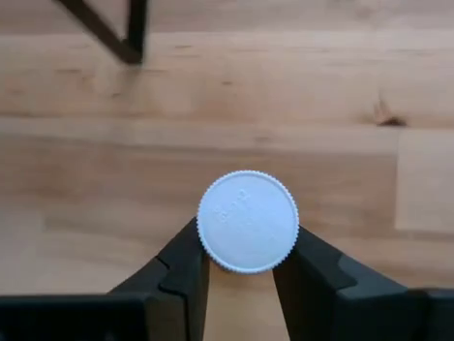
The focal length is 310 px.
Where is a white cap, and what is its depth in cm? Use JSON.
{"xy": [248, 213], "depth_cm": 7.9}
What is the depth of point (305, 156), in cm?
14.9
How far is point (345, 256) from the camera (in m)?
0.074
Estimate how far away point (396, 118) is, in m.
0.145
